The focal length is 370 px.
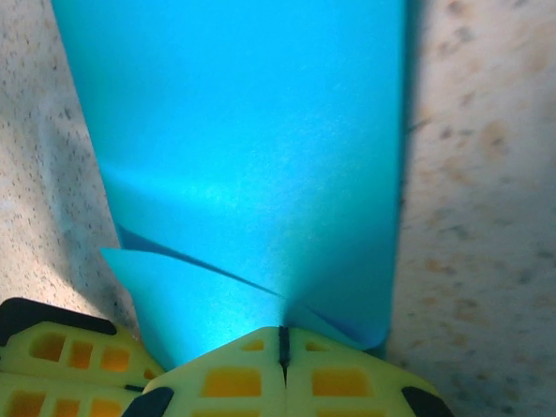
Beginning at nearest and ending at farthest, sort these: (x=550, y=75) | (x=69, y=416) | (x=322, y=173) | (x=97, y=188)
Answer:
(x=550, y=75)
(x=322, y=173)
(x=69, y=416)
(x=97, y=188)

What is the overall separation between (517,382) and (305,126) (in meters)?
0.06

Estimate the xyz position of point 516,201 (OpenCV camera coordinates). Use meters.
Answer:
(0.036, -0.001, 0.054)

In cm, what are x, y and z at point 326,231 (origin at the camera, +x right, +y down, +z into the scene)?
(1.0, 0.5, 7.7)

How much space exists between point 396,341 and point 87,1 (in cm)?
12.3

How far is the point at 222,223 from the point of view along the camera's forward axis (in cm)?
9.8

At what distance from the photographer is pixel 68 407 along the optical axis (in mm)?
117

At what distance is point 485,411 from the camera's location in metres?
0.07

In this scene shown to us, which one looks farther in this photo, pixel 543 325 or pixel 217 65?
pixel 217 65

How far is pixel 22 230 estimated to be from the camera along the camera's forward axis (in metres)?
0.21

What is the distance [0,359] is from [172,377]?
0.08m

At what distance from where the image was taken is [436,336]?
0.07m

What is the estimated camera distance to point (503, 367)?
6.2cm

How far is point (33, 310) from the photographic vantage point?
130mm

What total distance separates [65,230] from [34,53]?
0.08 m

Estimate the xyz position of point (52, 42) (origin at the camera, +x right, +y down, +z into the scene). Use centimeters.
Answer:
(-7.9, -5.8, 12.9)

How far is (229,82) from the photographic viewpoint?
0.273ft

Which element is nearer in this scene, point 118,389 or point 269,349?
point 269,349

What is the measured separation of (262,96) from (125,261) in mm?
93

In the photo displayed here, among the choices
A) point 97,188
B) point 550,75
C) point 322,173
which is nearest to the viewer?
point 550,75

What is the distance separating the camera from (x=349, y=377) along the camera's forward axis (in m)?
0.07
